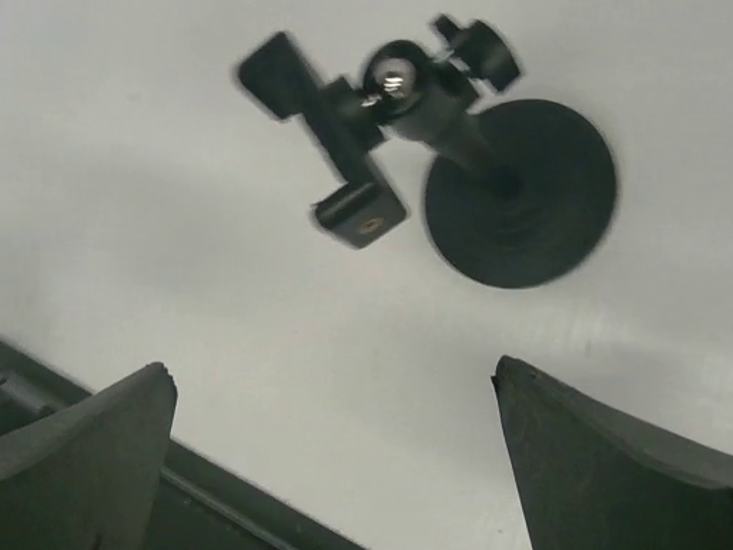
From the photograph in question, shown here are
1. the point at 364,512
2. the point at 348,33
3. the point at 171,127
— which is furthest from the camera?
the point at 171,127

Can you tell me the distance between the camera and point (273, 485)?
399 millimetres

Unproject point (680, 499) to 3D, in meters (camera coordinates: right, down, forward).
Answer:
(0.040, 0.028, 0.070)

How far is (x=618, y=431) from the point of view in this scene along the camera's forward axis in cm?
9.3

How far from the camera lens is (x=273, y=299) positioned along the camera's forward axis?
41.7 cm

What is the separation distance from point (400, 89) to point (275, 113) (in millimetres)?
50

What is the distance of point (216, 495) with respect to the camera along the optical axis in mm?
422

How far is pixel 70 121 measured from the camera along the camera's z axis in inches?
21.77

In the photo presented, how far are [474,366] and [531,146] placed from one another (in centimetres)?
13.5

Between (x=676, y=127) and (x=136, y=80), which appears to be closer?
(x=676, y=127)

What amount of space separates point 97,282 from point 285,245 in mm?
215

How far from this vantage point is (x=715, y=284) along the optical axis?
0.29 metres

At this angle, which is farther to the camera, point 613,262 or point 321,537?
point 321,537

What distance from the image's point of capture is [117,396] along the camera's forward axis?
4.34 inches

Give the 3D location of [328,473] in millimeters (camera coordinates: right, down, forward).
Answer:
(-26, 139, 380)

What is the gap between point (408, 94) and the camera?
188mm

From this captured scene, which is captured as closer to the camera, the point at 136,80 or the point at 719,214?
the point at 719,214

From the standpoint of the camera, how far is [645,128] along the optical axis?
0.32 metres

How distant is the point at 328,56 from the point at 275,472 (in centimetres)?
31.0

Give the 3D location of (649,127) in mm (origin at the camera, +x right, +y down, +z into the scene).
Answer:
(156, -81, 317)

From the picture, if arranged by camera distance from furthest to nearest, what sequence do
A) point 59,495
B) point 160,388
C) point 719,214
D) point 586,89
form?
1. point 586,89
2. point 719,214
3. point 160,388
4. point 59,495

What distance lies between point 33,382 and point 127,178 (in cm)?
23.2

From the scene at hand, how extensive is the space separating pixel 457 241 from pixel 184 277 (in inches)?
9.32
